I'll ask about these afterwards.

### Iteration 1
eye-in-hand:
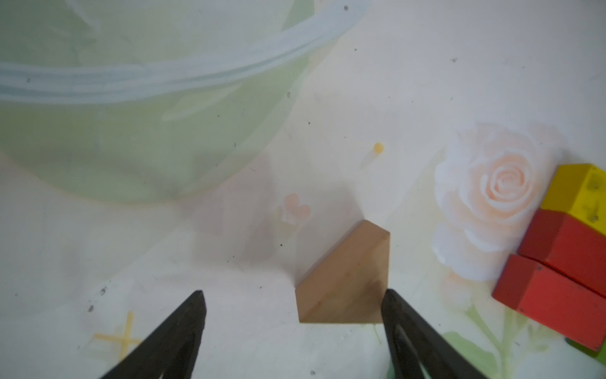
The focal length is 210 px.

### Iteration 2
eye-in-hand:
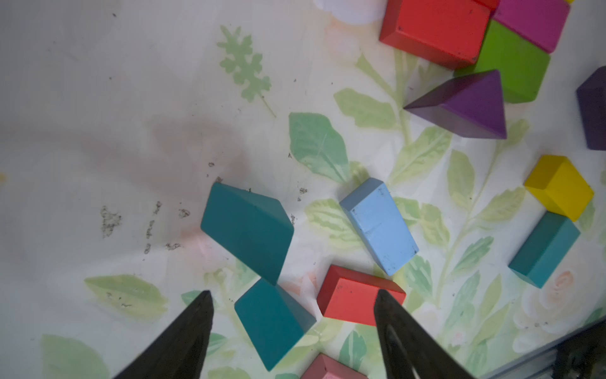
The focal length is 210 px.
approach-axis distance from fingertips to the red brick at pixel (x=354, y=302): 35 millimeters
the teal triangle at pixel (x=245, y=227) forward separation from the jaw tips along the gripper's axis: 25 millimeters
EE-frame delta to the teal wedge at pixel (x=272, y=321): left 15 millimeters / down 43 millimeters / forward 19 millimeters
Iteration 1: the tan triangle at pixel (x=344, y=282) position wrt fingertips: right 23 millimeters / up 3 millimeters / forward 8 millimeters
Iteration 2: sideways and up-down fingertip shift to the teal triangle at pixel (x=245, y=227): left 26 millimeters / up 21 millimeters
